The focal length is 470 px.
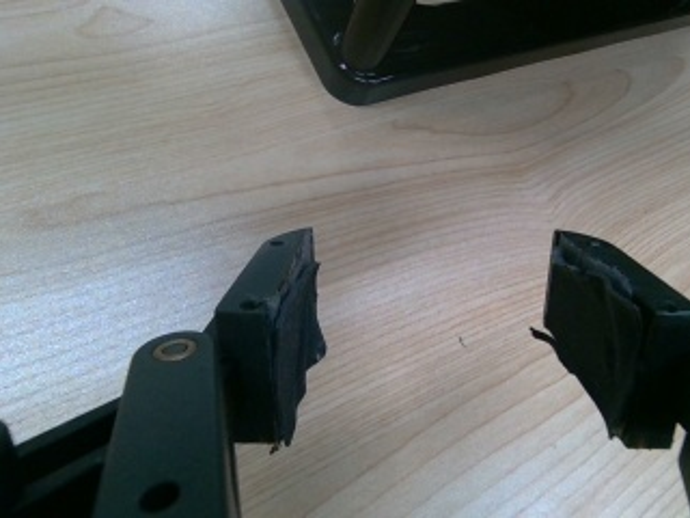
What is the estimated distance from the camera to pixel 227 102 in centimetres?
15.6

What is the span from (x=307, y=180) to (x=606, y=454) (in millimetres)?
141

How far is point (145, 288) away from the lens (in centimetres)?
13.3

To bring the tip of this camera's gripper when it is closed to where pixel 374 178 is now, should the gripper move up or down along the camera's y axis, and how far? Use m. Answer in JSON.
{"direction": "up", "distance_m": 0.030}

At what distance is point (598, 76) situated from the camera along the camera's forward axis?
0.706 ft

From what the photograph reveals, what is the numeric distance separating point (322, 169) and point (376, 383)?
0.235 ft

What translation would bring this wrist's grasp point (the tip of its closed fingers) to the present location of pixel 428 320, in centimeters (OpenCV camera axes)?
(0.8, 1.8, 4.3)

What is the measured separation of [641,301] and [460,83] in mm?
143

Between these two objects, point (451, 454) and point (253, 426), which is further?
point (451, 454)

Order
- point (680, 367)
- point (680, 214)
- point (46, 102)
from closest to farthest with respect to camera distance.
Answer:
point (680, 367)
point (46, 102)
point (680, 214)

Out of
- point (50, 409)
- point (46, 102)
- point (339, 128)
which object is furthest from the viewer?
point (339, 128)

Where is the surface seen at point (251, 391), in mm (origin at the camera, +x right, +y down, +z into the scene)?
(-14, 21, 75)

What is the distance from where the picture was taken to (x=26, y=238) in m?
0.128

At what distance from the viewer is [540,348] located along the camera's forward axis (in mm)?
162

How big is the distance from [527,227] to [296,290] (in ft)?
0.397

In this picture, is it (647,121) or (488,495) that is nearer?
(488,495)

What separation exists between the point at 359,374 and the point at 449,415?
0.106 ft

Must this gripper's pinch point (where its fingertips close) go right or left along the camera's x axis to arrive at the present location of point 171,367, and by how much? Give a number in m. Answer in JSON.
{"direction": "left", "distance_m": 0.043}

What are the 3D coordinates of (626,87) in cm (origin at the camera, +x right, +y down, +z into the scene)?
(14.0, -8.5, 21.9)

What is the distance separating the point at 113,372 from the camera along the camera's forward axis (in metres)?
0.125

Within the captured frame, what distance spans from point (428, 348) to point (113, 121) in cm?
11.8

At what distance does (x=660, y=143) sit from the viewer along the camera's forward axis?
0.215m

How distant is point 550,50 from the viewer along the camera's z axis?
20.1 centimetres

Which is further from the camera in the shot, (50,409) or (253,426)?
(50,409)

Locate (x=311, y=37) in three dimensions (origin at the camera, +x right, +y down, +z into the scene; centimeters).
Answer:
(-1.1, -7.7, 16.4)

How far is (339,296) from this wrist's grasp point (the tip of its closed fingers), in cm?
4.4

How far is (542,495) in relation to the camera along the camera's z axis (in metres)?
0.146
